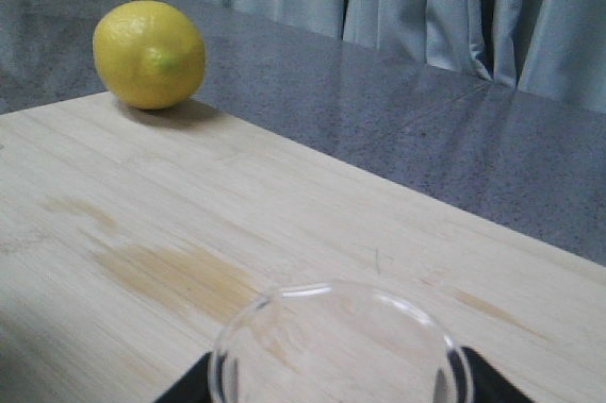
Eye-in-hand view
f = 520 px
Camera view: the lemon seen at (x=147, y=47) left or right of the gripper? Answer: That's left.
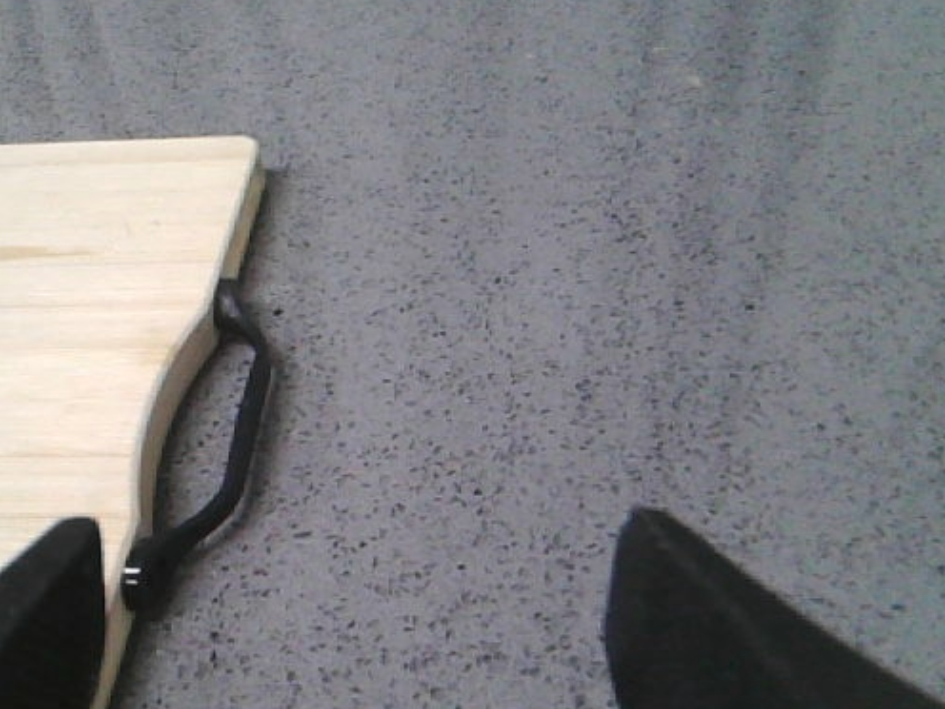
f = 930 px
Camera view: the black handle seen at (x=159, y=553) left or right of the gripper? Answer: That's left.
